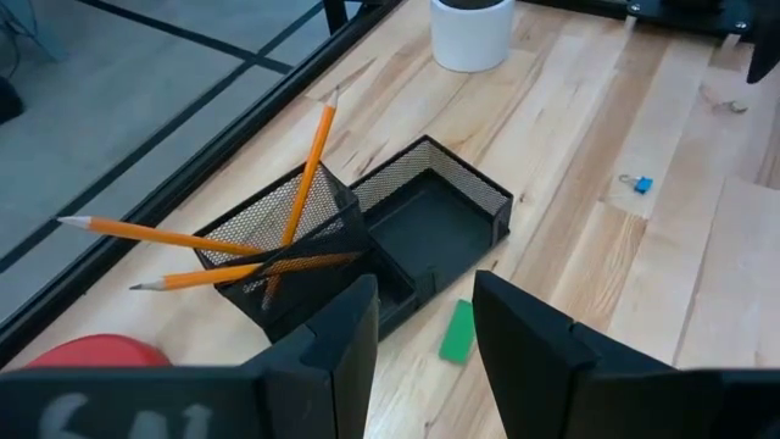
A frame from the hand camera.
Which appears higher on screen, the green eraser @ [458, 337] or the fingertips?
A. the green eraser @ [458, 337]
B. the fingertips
B.
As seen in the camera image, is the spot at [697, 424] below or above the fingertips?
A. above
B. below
B.
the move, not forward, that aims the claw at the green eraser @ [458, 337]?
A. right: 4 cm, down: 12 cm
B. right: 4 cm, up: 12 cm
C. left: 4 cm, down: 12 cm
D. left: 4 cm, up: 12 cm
A.
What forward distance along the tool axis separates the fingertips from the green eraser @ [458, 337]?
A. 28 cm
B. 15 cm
B.
